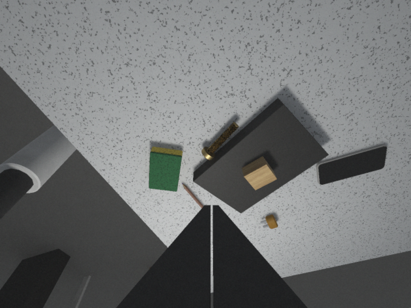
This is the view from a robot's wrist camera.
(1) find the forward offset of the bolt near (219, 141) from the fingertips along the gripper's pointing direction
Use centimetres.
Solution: 31.2 centimetres
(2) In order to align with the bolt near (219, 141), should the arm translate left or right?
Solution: right
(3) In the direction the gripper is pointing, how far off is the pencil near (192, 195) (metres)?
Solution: 0.352 metres
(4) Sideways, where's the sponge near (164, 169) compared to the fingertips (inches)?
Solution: 3.9 inches to the left
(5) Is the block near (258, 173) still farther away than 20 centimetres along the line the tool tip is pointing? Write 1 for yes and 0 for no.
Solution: 1
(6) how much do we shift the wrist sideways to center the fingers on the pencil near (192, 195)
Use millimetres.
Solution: 44 millimetres to the left
